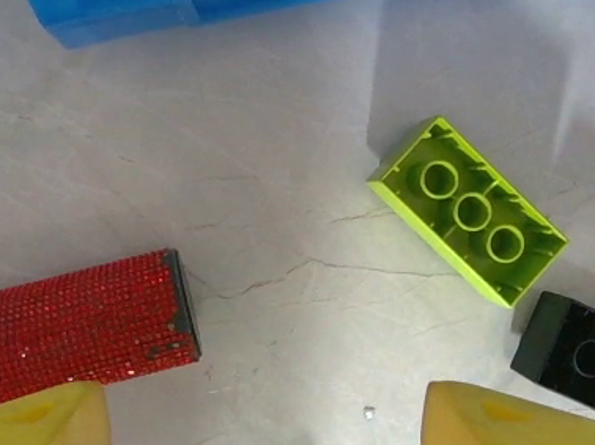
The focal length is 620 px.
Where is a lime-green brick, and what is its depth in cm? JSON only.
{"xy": [443, 187], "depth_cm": 21.4}
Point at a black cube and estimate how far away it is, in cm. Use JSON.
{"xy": [578, 353], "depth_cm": 21.1}
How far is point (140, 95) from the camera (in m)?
0.224
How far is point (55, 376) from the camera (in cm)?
18.6
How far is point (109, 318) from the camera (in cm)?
18.6
